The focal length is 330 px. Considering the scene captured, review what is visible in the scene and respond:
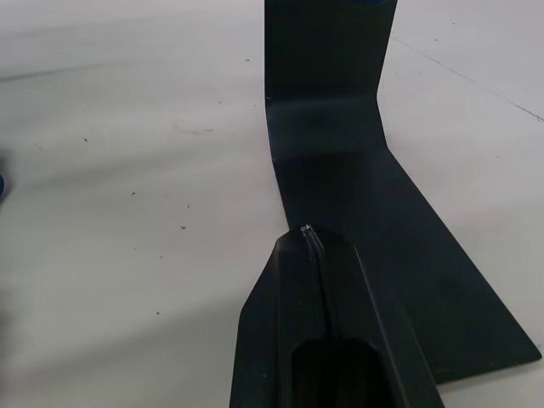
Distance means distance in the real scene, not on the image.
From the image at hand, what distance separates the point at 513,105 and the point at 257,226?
0.579 ft

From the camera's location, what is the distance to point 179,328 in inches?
3.63

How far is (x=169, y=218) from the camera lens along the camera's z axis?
124 mm

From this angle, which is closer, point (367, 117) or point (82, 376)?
point (82, 376)

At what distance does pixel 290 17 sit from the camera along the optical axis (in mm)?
124

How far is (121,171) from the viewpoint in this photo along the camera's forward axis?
14.5cm

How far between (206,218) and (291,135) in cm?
5.7

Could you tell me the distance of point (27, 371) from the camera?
86 millimetres

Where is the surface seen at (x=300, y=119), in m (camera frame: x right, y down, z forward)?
(0.014, -0.039, 0.157)

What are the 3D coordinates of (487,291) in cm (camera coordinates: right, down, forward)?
(6.6, 2.7, 10.1)

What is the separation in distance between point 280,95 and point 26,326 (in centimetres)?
12.8

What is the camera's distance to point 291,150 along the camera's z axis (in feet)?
0.49

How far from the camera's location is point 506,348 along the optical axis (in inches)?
3.51

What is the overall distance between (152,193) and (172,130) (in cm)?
4.6

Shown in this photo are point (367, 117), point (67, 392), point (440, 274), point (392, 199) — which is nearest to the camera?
point (67, 392)

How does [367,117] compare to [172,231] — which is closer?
[172,231]

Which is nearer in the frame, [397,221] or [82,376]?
[82,376]

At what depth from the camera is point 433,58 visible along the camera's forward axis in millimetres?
241

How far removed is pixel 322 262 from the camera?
70 millimetres

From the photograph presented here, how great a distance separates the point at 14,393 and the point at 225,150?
110 millimetres

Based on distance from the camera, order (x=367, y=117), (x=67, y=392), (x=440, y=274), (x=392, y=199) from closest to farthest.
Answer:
(x=67, y=392) < (x=440, y=274) < (x=392, y=199) < (x=367, y=117)

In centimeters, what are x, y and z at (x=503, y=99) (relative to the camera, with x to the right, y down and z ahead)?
(14.0, -6.2, 19.9)
